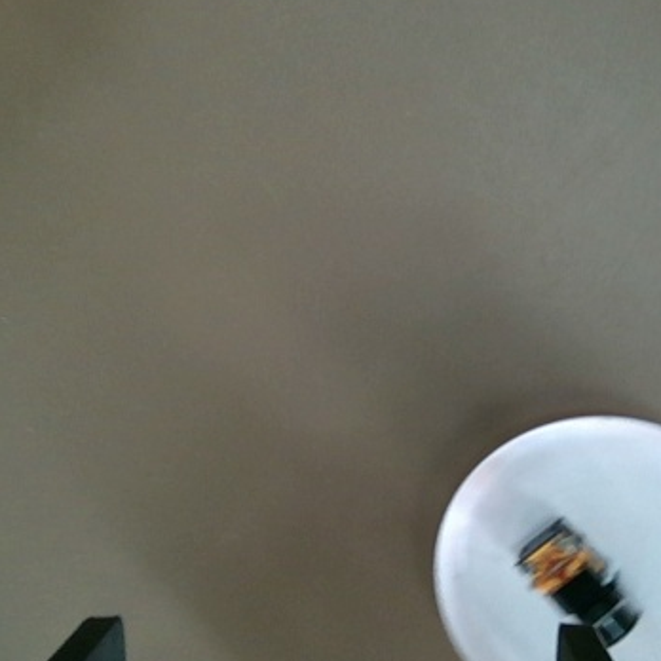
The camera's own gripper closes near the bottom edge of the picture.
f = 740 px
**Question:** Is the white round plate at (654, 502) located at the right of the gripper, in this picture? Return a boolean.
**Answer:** True

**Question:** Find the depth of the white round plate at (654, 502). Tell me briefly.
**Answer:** 40.3 centimetres from the camera.

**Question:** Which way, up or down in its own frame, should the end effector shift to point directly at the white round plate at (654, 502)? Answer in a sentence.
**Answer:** The gripper should go down.

